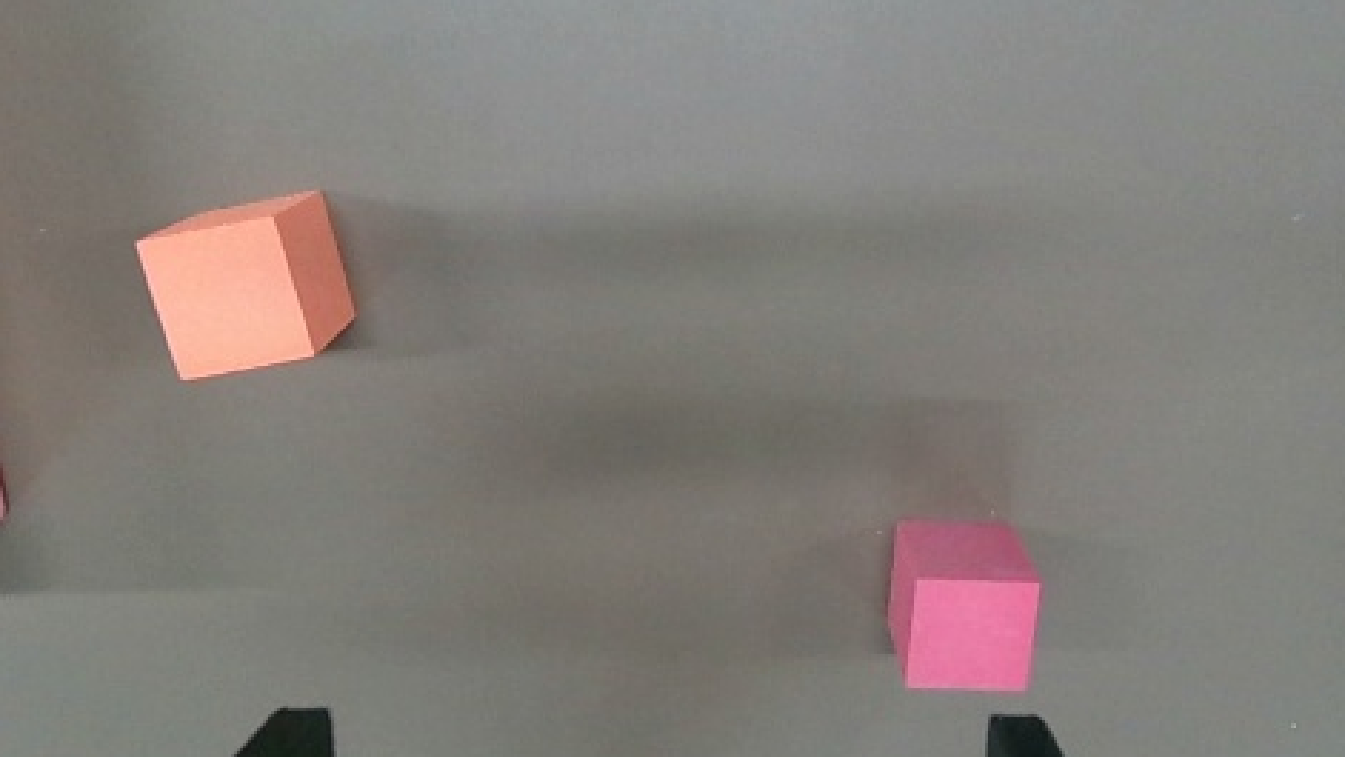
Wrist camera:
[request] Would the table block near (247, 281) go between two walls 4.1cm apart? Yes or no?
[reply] No.
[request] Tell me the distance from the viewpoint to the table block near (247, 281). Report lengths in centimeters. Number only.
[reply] 45.5
